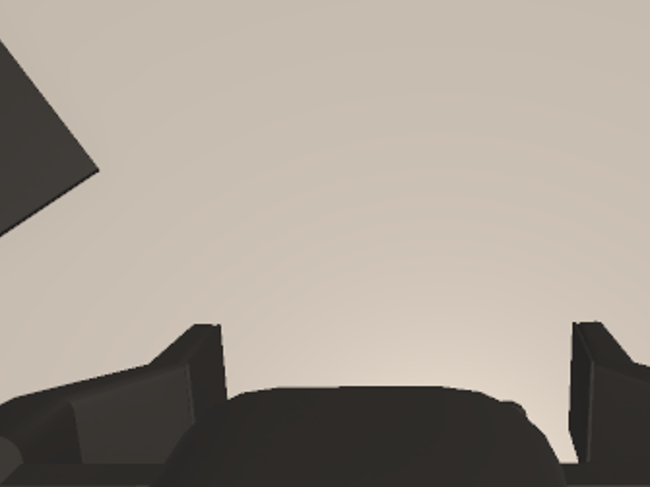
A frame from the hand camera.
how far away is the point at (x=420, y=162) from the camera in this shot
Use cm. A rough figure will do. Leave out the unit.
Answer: 20
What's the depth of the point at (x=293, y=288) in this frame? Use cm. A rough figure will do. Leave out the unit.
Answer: 20
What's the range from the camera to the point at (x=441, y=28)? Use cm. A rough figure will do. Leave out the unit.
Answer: 21
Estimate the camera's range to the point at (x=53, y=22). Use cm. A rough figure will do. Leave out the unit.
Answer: 22
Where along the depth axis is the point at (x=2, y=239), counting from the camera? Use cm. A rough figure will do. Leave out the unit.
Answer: 20
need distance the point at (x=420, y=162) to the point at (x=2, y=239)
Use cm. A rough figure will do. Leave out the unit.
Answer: 11
